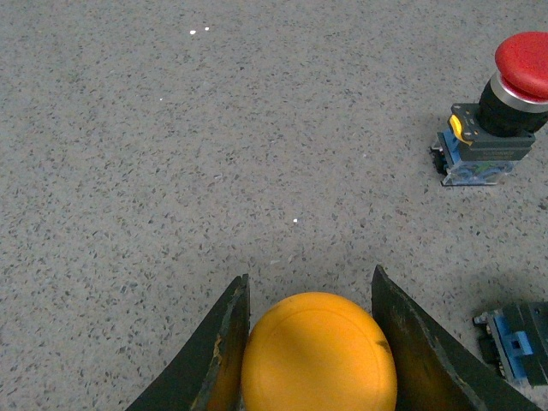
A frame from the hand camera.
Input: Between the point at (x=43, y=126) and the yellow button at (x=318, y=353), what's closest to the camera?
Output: yellow button at (x=318, y=353)
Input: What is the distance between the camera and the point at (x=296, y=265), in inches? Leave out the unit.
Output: 6.8
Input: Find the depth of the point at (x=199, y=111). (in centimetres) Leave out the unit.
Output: 22.6
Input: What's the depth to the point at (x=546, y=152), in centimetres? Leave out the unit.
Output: 20.9
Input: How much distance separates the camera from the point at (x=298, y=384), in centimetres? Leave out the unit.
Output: 7.5
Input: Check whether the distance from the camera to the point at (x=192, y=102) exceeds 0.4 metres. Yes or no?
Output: No
